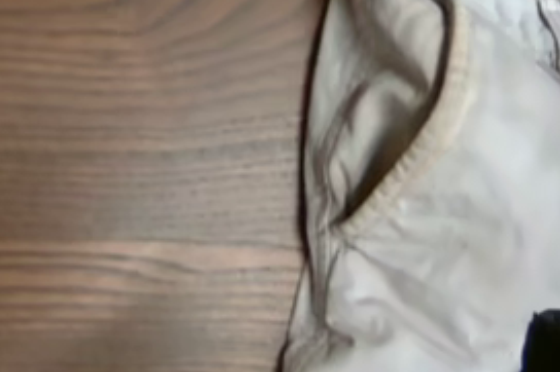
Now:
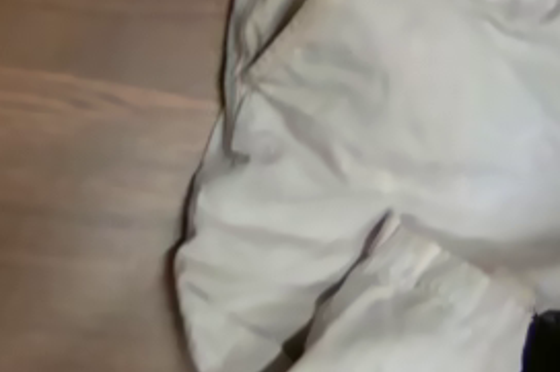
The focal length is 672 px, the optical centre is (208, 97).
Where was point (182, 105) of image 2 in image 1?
[257, 264]
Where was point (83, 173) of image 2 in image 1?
[145, 367]
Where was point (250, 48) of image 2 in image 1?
[337, 192]
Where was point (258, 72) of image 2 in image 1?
[354, 229]
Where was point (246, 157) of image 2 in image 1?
[348, 337]
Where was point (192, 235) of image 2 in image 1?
out of view
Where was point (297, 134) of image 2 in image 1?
[408, 300]
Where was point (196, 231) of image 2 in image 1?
out of view
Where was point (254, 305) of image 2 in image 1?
out of view
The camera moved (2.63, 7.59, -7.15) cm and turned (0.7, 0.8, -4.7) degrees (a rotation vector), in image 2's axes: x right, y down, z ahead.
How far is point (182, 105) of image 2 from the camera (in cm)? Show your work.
Match in image 1: (257, 264)
Lens distortion: small
Corrected for the turn = (257, 264) rotated by (-0.7, -0.8, 4.7) degrees = (234, 276)
Parallax in y = 276 - 105 = 171 px
Pixels from centre = 276 - 97 = 179 px
Depth = (focal length × move down - pixels from centre × move ahead) / parallax = (672 × 7.59 - 179 × (-7.15)) / 171 = (5100.48 - (-1279.85)) / 171 = 6380.33 / 171 = 37.3 cm
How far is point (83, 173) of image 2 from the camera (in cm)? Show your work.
Match in image 1: (145, 367)
Lens distortion: small
Corrected for the turn = (145, 367) rotated by (-0.7, -0.8, 4.7) degrees = (113, 371)
Parallax in y = 371 - 173 = 198 px
Pixels from centre = 371 - 97 = 274 px
Depth = (focal length × move down - pixels from centre × move ahead) / parallax = (672 × 7.59 - 274 × (-7.15)) / 198 = (5100.48 - (-1959.1)) / 198 = 7059.58 / 198 = 35.7 cm
